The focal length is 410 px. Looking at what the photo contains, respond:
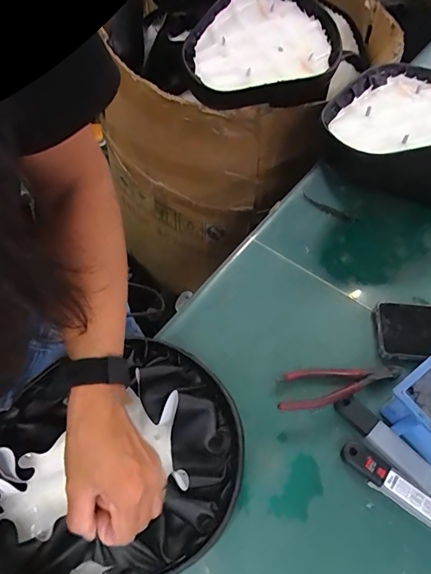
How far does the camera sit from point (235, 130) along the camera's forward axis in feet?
2.32

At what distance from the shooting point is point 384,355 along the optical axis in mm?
514

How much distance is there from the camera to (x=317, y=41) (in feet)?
2.39

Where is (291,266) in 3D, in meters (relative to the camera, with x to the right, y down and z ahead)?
(0.110, -0.030, 0.593)

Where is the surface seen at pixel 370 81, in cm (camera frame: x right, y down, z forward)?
(23.8, -31.5, 62.0)

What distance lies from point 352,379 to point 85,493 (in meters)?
0.32

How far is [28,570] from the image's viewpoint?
13.46 inches

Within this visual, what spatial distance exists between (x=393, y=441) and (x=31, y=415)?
38.8 centimetres

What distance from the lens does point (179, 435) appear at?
0.41m

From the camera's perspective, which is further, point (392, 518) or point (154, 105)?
point (154, 105)

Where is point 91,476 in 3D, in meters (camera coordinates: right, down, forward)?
(-0.094, 0.143, 0.316)

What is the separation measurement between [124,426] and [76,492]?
59mm

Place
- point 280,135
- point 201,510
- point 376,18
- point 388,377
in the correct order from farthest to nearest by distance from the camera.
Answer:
point 376,18 → point 280,135 → point 388,377 → point 201,510

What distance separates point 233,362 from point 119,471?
0.22 meters

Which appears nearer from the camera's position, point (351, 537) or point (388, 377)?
point (351, 537)

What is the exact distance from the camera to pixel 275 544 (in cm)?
41.7

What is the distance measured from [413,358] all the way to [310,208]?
10.77 inches

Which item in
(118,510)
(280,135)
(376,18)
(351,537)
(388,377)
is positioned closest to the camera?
(118,510)

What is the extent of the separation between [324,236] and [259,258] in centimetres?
11.5

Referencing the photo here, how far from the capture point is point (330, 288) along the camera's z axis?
1.876 feet

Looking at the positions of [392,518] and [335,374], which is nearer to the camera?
[392,518]

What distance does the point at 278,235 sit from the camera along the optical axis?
623mm

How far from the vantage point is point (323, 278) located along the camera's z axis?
0.58 m
